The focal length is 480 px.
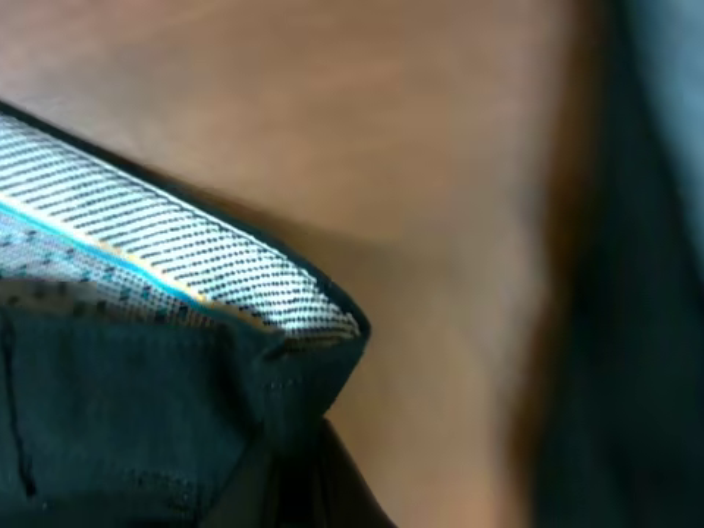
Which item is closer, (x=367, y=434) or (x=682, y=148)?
(x=682, y=148)

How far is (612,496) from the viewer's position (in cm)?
12.0

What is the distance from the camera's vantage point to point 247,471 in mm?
66

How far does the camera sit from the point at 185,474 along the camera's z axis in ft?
0.38

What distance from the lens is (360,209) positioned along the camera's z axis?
11.0 cm

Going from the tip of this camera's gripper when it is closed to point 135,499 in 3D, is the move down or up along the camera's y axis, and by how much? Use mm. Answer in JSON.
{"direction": "down", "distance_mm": 29}

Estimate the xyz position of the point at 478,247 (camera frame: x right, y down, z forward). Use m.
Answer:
(0.029, -0.004, 0.113)

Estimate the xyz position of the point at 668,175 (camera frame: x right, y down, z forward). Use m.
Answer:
(0.063, -0.018, 0.102)

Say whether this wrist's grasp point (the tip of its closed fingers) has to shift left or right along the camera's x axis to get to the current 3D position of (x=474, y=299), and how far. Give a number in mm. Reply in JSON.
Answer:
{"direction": "right", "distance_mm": 39}

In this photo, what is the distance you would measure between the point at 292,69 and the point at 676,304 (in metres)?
0.10

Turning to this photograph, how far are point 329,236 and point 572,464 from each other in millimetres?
83

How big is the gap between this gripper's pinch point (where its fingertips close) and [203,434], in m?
0.03

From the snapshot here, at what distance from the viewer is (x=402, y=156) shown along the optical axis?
0.350 ft

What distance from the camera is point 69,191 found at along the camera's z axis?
10.5cm

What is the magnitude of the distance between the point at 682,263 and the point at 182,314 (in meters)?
0.11

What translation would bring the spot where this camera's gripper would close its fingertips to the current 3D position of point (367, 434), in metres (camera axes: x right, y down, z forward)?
(0.014, 0.011, 0.033)

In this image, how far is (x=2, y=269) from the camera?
110mm

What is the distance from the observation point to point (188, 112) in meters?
0.10

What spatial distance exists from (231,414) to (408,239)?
5.8 centimetres

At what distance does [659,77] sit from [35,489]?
0.18 metres

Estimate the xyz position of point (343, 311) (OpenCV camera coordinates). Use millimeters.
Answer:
(-2, 11, 107)

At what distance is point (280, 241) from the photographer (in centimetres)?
10.9

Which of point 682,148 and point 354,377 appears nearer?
point 682,148

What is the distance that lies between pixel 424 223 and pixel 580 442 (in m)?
0.07
